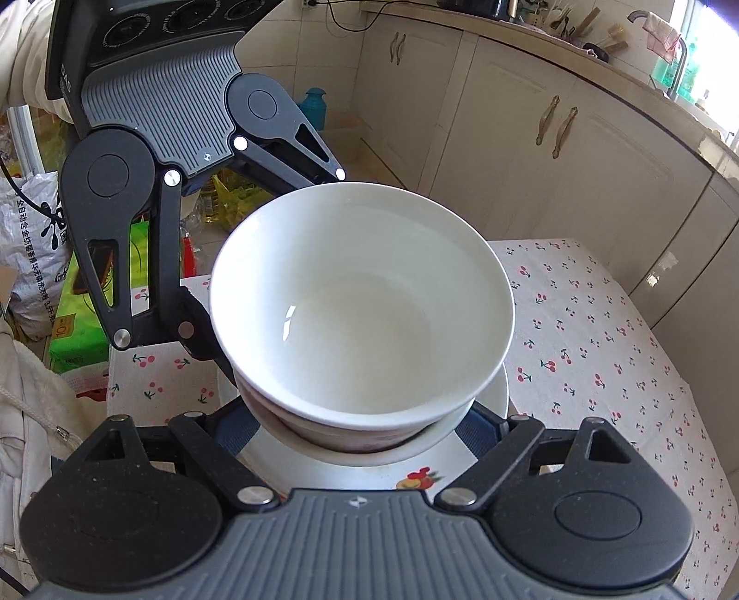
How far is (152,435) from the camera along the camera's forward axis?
8.4 centimetres

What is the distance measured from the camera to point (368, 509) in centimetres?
5.3

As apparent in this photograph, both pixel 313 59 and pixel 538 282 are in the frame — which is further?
pixel 313 59

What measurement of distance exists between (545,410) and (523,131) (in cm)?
75.8

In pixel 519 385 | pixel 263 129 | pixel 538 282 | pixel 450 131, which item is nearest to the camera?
pixel 263 129

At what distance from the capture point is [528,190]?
755 millimetres

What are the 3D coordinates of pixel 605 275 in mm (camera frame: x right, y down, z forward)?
(344, -57, 389)

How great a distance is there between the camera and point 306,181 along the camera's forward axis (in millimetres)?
167

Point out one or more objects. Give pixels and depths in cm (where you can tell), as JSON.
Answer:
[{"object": "printed sack", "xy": [27, 240]}, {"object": "green box", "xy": [78, 333], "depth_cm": 44.9}, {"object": "bowl", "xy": [363, 300], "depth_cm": 15.1}, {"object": "plate", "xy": [323, 466]}]

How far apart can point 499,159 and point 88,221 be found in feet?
3.14

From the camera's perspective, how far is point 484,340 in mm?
114

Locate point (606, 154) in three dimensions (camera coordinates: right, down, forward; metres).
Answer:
(0.513, -0.335, 0.515)

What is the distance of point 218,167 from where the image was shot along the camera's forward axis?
0.13m

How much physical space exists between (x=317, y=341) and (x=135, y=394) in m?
0.16

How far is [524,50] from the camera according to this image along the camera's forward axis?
1.884 ft

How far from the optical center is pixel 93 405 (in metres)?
0.29

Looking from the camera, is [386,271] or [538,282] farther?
[538,282]

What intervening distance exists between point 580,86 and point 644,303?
1.586 ft
